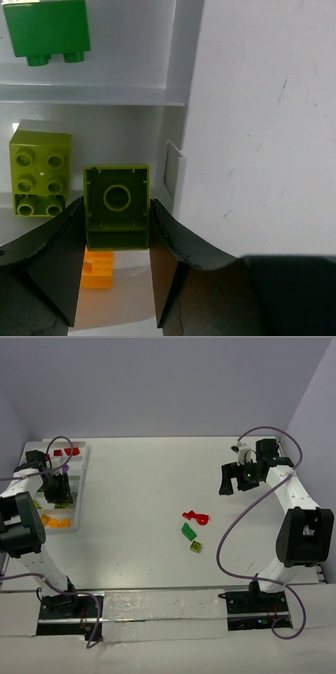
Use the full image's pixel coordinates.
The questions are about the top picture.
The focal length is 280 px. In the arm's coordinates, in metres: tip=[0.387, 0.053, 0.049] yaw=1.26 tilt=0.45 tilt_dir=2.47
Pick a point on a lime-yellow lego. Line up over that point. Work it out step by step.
Lime-yellow lego: at (116, 199)
Where the gripper would land: (117, 202)
Offset right in the picture ≈ -0.001 m
Offset up in the picture ≈ 0.006 m
Picture right, in the arm's axes = (cos(yaw), sin(yaw)) = (cos(1.26), sin(1.26)) = (0.306, 0.952)
Picture up, in the arm's axes = (-sin(yaw), cos(yaw)) = (-0.952, 0.306)
Move = offset right * picture right + offset up * picture up = -0.001 * (0.306, 0.952) + 0.006 * (-0.952, 0.306) = (-0.006, 0.001) m
Goal = tip + move = (0.387, 0.053) + (-0.006, 0.001) = (0.381, 0.054) m
Distance to move = sqrt((-0.006)^2 + 0.001^2) = 0.006 m
Lined up already (within 0.02 m)? 0.006 < 0.02, so yes
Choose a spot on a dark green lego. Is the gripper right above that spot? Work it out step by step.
Dark green lego: at (47, 30)
Where the gripper would land: (117, 202)
Offset right in the picture ≈ -0.027 m
Offset up in the picture ≈ 0.084 m
Picture right, in the arm's axes = (cos(yaw), sin(yaw)) = (cos(1.26), sin(1.26)) = (0.306, 0.952)
Picture up, in the arm's axes = (-sin(yaw), cos(yaw)) = (-0.952, 0.306)
Move = offset right * picture right + offset up * picture up = -0.027 * (0.306, 0.952) + 0.084 * (-0.952, 0.306) = (-0.088, 0.000) m
Goal = tip + move = (0.387, 0.053) + (-0.088, 0.000) = (0.299, 0.053) m
Distance to move = sqrt((-0.088)^2 + 0.000^2) = 0.088 m
Lined up (within 0.02 m)? 0.088 >= 0.02, so no
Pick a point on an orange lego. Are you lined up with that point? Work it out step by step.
Orange lego: at (97, 267)
Where the gripper would land: (117, 202)
Offset right in the picture ≈ -0.013 m
Offset up in the picture ≈ -0.080 m
Picture right, in the arm's axes = (cos(yaw), sin(yaw)) = (cos(1.26), sin(1.26)) = (0.306, 0.952)
Picture up, in the arm's axes = (-sin(yaw), cos(yaw)) = (-0.952, 0.306)
Move = offset right * picture right + offset up * picture up = -0.013 * (0.306, 0.952) + (-0.080) * (-0.952, 0.306) = (0.072, -0.037) m
Goal = tip + move = (0.387, 0.053) + (0.072, -0.037) = (0.459, 0.016) m
Distance to move = sqrt(0.072^2 + (-0.037)^2) = 0.081 m
Lined up (within 0.02 m)? 0.081 >= 0.02, so no
